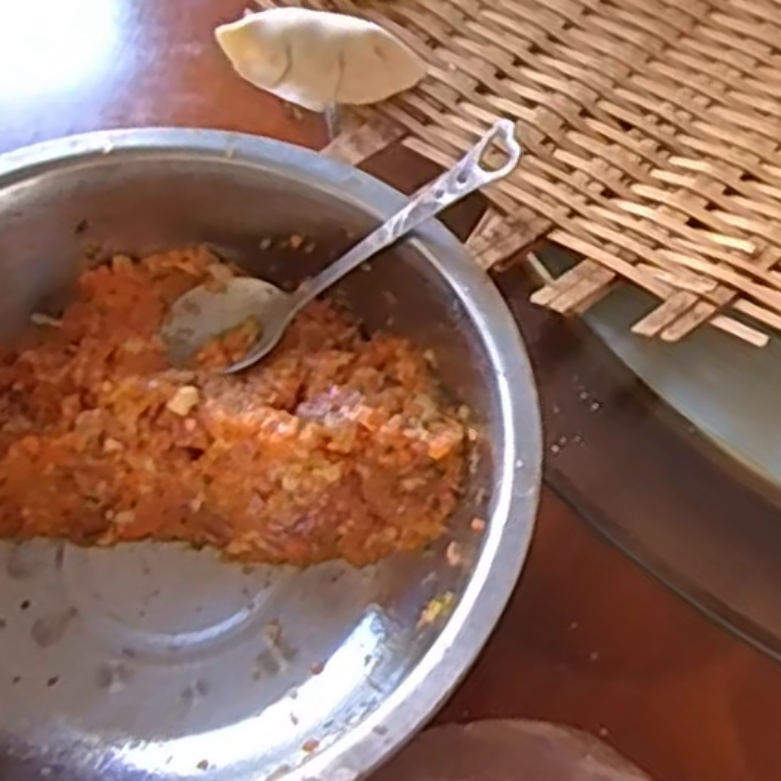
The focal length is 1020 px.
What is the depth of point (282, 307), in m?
0.333
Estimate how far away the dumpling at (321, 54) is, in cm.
39.5
